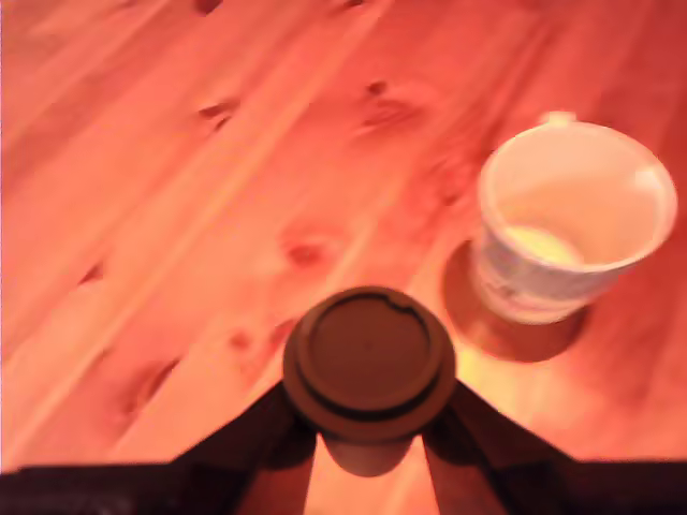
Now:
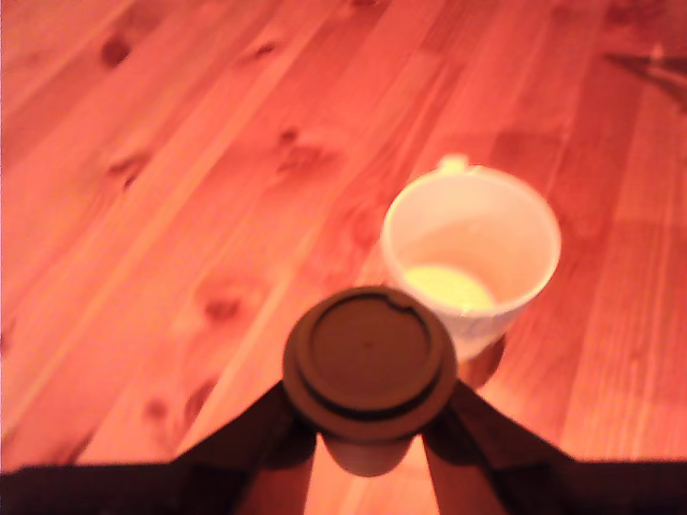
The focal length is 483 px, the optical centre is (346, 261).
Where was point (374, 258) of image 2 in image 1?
[457, 216]
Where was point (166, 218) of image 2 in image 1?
[253, 163]
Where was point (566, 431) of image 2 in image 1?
[649, 405]
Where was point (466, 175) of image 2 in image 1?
[573, 131]
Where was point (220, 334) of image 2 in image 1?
[301, 277]
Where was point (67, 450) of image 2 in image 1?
[157, 369]
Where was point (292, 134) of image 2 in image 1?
[379, 87]
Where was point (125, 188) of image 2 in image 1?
[214, 132]
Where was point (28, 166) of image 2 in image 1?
[124, 105]
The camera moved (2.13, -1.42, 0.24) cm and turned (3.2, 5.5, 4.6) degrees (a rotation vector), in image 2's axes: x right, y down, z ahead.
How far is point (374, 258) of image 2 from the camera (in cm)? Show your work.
In image 1: (457, 216)
Lens distortion: small
Corrected for the turn = (457, 216) rotated by (-3.2, -5.5, -4.6) degrees = (406, 237)
Parallax in x = 406 - 374 = 32 px
Pixels from centre = 406 - 346 = 60 px
Depth = (focal length * move right - pixels from centre * move ahead) / parallax = (483 * 2.13 - 60 * 0.24) / 32 = (1028.79 - 14.4) / 32 = 1014.39 / 32 = 31.7 cm
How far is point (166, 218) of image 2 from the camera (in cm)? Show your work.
In image 1: (253, 163)
Lens distortion: small
Corrected for the turn = (253, 163) rotated by (-3.2, -5.5, -4.6) degrees = (198, 199)
Parallax in x = 198 - 166 = 32 px
Pixels from centre = 198 - 346 = -148 px
Depth = (focal length * move right - pixels from centre * move ahead) / parallax = (483 * 2.13 - (-148) * 0.24) / 32 = (1028.79 - (-35.52)) / 32 = 1064.31 / 32 = 33.3 cm
